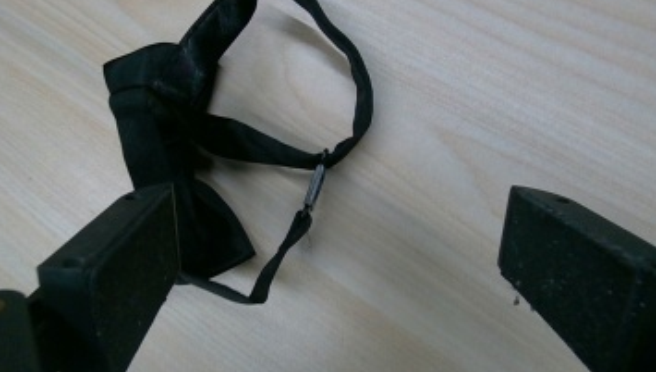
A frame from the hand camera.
Find the distance between the surface at (557,21) and the camera.
About 0.156 m

Find the distance between the surface at (405,343) and the camera.
About 0.151 m

Find the distance between the surface at (555,250) and the camera.
About 0.083 m

Find the distance between the surface at (353,321) and the camera.
About 0.154 m

Find the distance between the surface at (248,223) and the camera.
About 0.162 m

Find the distance between the surface at (413,324) and the camera.
About 0.151 m

